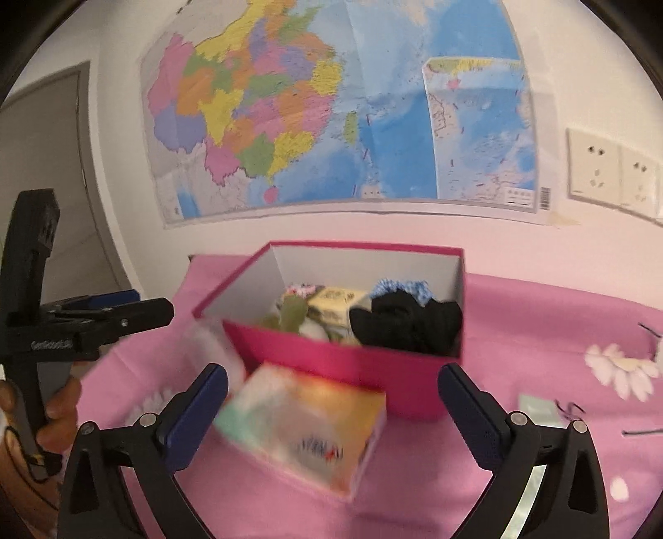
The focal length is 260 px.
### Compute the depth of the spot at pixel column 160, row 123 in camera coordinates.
about 18.0 inches

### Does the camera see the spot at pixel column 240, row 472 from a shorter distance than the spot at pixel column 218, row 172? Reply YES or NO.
YES

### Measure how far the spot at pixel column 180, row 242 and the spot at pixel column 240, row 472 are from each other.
about 26.9 inches

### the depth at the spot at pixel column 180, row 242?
about 26.1 inches

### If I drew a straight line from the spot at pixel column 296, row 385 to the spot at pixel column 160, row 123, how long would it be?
about 28.4 inches

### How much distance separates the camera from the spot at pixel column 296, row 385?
about 8.1 inches

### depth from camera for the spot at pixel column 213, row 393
about 3.3 inches

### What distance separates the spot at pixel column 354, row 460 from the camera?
about 5.7 inches

